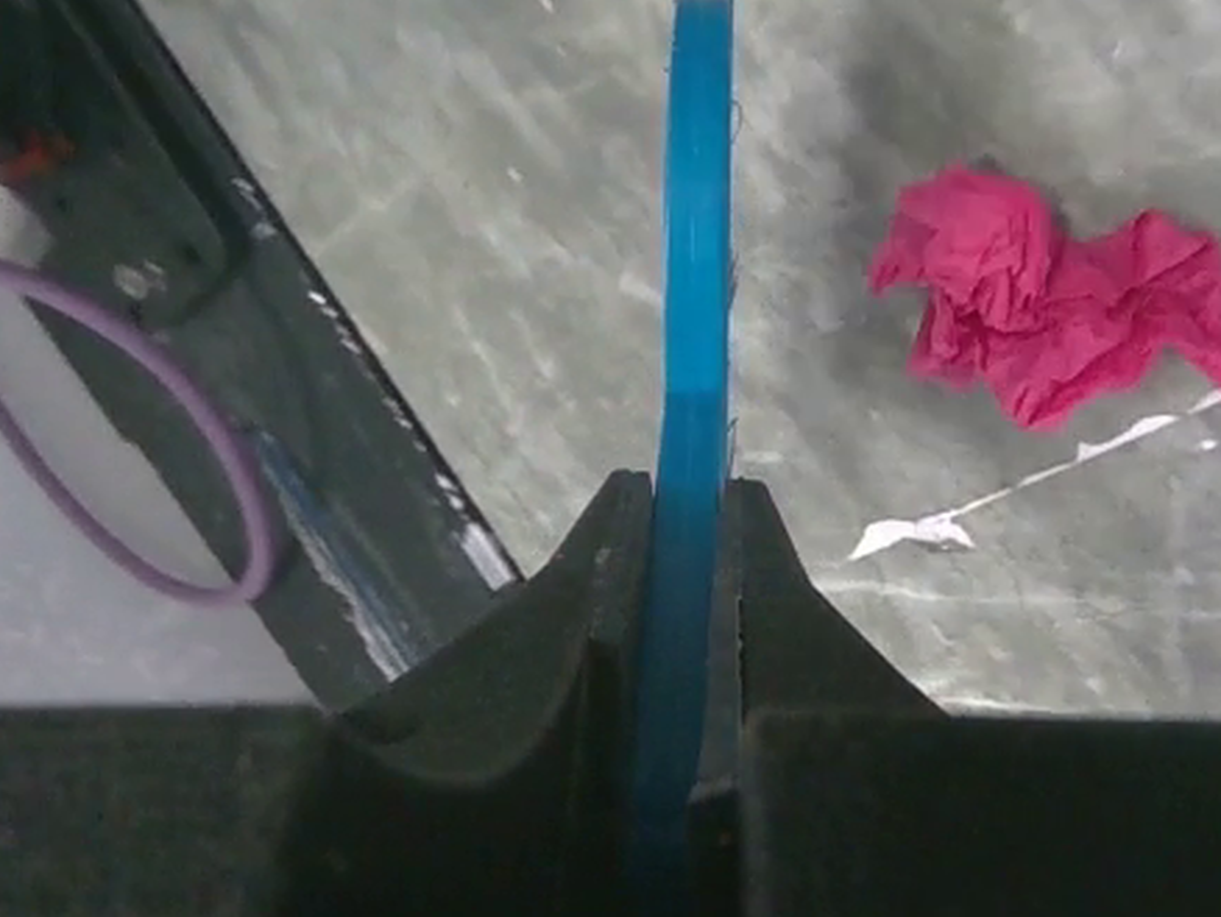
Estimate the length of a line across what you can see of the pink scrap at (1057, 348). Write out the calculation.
True size: about 3.8 cm
Endpoints: (1039, 427), (1084, 240)
Size in pixels = sqrt((1084 - 1039)^2 + (427 - 240)^2) = 192 px
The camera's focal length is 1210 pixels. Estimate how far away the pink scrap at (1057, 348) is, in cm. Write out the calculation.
Distance = focal length * true size / size in pixels = 1210 * 3.8 / 192 = 23.9 cm
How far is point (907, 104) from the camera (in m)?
0.248
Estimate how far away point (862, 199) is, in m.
0.261
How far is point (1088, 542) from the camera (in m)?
0.265
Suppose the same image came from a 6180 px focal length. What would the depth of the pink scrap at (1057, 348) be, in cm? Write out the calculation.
Distance = focal length * true size / size in pixels = 6180 * 3.8 / 192 = 122.3 cm
